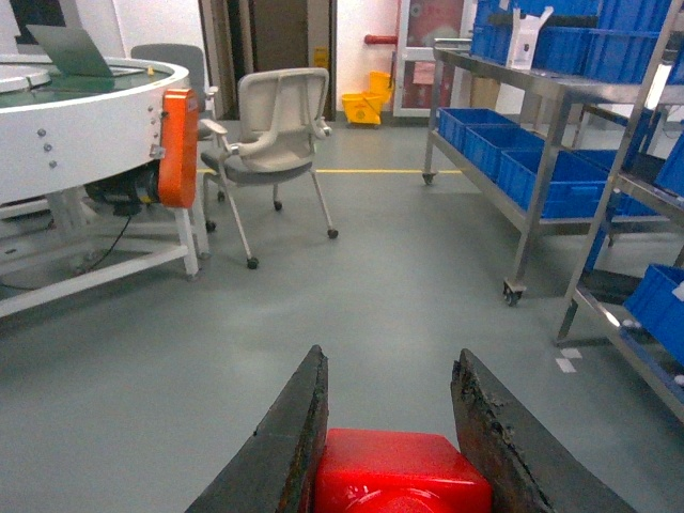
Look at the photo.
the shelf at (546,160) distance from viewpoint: 1.5 meters
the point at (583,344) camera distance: 1.6 meters
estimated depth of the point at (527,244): 1.7 meters
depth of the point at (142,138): 1.5 meters
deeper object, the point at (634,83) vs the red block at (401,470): the point at (634,83)
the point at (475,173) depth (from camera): 2.2 meters
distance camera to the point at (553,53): 1.9 meters
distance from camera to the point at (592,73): 1.7 meters
